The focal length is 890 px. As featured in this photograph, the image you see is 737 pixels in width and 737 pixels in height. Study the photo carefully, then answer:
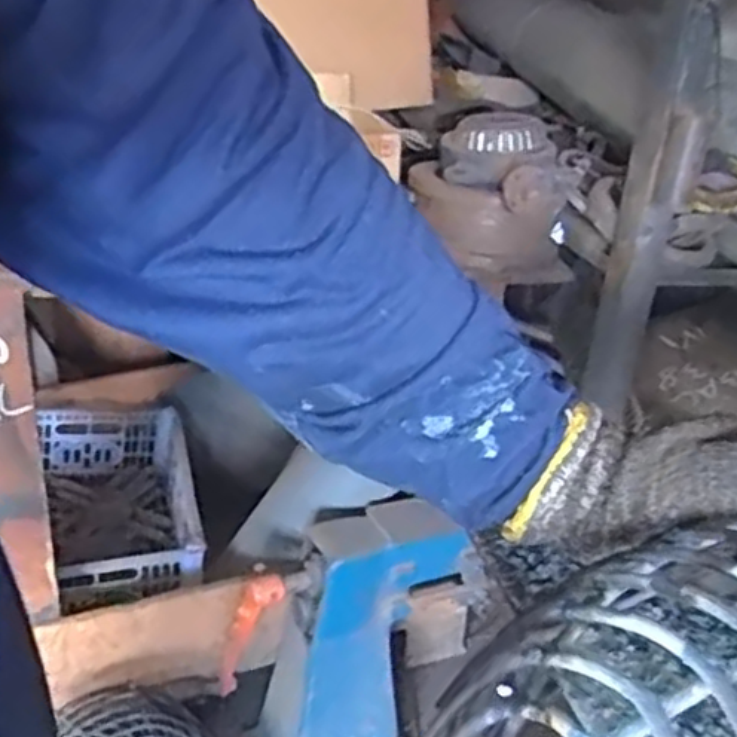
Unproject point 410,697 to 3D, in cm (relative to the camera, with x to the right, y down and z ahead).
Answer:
(7.3, 56.2, 150.8)

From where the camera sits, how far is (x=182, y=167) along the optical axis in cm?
30.9

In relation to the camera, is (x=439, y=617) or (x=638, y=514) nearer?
(x=638, y=514)

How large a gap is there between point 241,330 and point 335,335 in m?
0.035

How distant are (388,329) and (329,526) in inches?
36.05

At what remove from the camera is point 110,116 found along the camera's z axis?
27.6cm

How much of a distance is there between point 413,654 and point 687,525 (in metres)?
1.337

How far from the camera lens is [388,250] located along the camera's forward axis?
348mm

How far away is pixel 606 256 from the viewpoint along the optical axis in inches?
47.95

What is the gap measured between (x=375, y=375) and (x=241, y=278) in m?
0.063

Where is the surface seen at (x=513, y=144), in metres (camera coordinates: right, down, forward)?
(0.198, -0.305, 1.212)

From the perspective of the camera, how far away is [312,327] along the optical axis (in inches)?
13.41

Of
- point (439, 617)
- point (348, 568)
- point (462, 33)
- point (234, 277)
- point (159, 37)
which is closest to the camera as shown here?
point (159, 37)

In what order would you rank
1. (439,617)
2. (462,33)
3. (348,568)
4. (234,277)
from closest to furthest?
(234,277)
(348,568)
(439,617)
(462,33)

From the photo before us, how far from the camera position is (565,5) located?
173.3 cm

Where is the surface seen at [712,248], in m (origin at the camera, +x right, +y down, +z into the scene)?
(0.504, -0.176, 1.279)

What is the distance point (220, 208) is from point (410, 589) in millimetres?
1019

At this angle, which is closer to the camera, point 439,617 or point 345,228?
point 345,228

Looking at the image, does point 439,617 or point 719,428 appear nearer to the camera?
point 719,428

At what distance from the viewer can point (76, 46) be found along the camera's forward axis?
0.254m

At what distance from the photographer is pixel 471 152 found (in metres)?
1.203

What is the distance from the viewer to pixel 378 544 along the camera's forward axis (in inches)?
47.58
